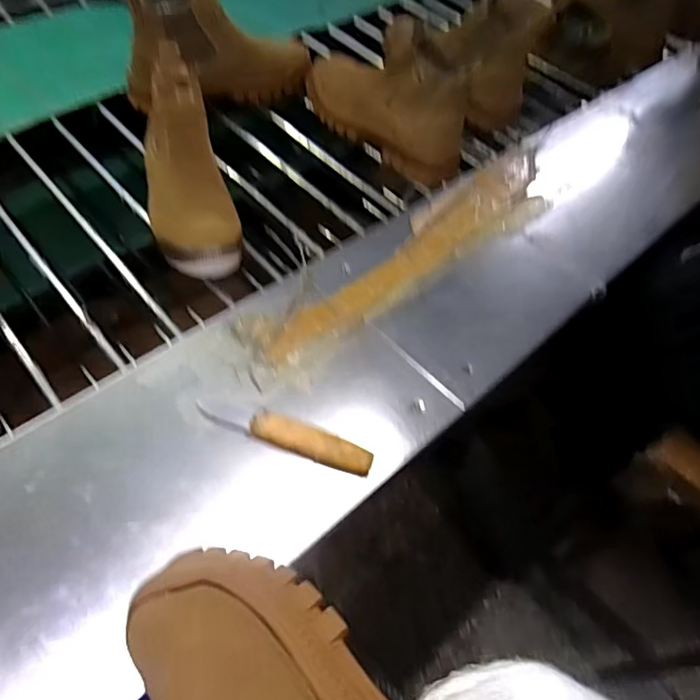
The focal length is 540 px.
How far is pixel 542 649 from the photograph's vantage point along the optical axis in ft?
3.606

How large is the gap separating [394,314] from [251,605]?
37.1 centimetres

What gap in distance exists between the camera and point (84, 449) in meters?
0.451

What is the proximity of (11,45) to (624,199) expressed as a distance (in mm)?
985

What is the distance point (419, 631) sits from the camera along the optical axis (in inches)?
44.48

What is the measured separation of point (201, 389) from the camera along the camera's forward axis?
1.644 ft

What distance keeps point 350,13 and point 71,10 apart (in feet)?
1.713

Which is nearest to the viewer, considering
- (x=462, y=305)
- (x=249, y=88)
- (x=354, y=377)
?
(x=354, y=377)

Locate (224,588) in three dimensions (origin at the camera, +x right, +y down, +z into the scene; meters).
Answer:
(-0.070, 0.132, 0.296)

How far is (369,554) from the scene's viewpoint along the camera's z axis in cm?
116.3

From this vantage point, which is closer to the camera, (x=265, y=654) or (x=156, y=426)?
(x=265, y=654)

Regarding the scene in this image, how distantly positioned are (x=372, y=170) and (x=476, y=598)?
35.21 inches

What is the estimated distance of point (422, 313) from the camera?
603 mm

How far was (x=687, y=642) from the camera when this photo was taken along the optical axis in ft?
3.680

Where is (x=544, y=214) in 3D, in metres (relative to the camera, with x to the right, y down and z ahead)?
(0.254, -0.177, 0.736)

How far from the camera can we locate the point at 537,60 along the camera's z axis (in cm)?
105.7

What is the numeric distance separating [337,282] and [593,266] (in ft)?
1.052

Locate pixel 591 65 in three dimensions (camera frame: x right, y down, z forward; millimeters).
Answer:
(420, -495, 985)

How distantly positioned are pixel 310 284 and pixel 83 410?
0.263 metres

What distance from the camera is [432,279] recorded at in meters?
0.637

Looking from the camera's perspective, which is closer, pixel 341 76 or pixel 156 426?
pixel 156 426

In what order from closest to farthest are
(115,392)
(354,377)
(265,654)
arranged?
(265,654) < (115,392) < (354,377)

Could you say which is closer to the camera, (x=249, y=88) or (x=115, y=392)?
(x=115, y=392)
